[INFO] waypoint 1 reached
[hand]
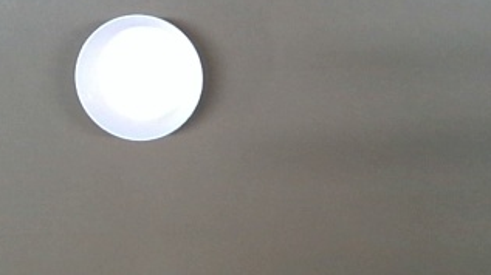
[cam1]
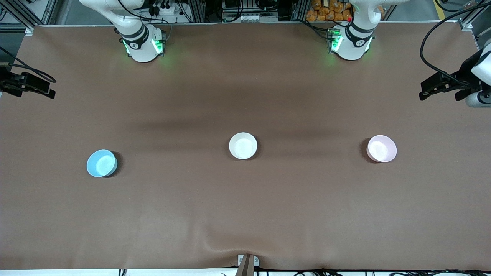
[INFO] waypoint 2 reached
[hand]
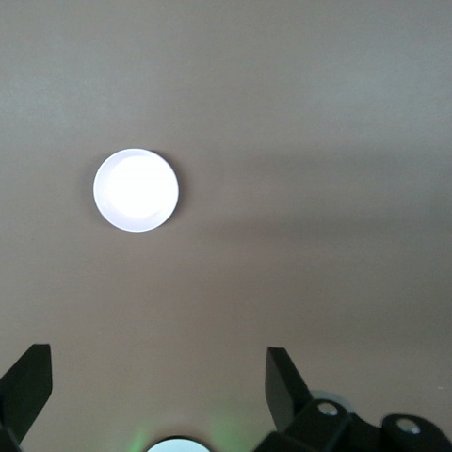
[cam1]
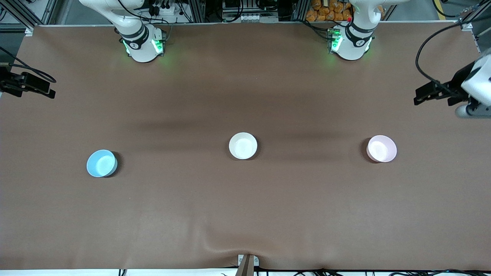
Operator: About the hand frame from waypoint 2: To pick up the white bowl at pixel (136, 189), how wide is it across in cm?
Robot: Around 12.7 centimetres across.
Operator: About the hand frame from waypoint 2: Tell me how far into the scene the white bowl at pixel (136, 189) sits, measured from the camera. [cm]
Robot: I'd estimate 55.3 centimetres.
